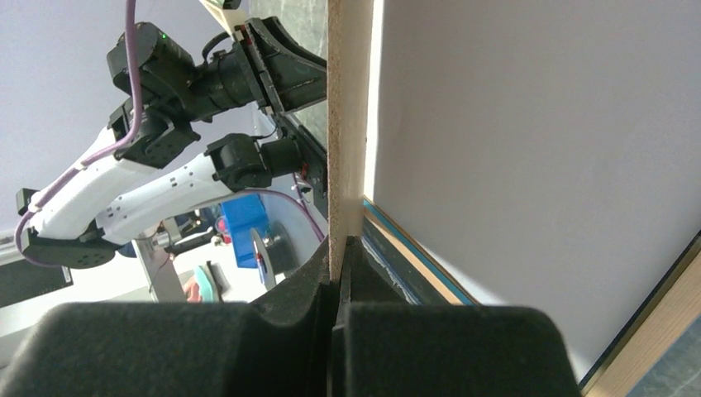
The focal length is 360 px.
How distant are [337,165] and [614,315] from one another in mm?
225

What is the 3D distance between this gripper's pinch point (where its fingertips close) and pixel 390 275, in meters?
0.346

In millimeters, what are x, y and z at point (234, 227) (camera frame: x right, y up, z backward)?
(-352, -86, -1029)

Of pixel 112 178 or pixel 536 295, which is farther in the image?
pixel 112 178

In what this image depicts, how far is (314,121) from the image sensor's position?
568 millimetres

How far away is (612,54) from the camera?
0.189 metres

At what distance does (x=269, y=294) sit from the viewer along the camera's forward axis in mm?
85

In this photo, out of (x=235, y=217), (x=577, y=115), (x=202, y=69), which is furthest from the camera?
(x=235, y=217)

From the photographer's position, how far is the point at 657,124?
0.592 feet

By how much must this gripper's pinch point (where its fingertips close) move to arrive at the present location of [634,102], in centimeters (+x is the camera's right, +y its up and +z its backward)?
(15.2, 6.8, -3.7)

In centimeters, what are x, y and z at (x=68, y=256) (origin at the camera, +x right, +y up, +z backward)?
(-40.2, -8.3, -49.3)

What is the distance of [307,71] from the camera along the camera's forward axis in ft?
1.306

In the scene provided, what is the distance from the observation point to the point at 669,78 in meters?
0.171

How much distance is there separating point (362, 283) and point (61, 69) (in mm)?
787

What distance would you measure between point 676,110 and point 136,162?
0.492m

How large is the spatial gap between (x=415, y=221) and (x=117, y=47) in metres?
0.353

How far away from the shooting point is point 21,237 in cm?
46.0

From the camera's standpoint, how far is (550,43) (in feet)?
0.708

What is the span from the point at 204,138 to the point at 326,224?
15.76 inches

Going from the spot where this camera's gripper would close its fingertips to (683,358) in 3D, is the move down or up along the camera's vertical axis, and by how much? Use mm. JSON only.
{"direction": "down", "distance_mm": 72}

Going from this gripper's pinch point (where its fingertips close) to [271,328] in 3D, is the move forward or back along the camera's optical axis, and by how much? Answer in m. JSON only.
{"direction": "back", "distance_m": 0.107}

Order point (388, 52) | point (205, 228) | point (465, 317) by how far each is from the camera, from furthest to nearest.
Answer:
1. point (205, 228)
2. point (388, 52)
3. point (465, 317)

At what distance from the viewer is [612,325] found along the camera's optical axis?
23.1 cm

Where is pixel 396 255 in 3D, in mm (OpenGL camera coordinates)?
(50, -73, -453)

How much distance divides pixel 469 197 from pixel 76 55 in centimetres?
71.4

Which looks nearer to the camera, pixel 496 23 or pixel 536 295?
pixel 496 23
